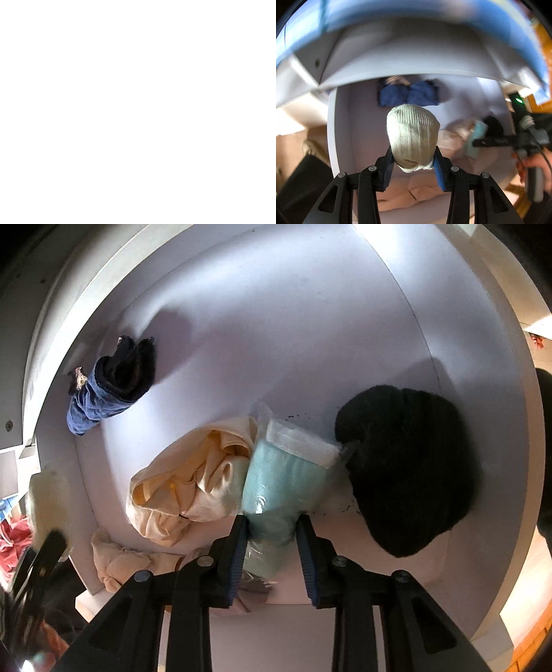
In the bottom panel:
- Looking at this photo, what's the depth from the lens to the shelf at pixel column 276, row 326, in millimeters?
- Roughly 117 mm.
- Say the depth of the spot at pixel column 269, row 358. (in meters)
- The depth is 0.123 m.
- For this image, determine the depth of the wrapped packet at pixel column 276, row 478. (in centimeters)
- It's 10.2 cm away.
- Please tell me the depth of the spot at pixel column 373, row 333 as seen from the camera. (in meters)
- I'd say 0.101 m.
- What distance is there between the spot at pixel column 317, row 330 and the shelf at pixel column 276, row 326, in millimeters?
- Approximately 27 mm.
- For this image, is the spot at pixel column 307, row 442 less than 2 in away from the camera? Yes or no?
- No.
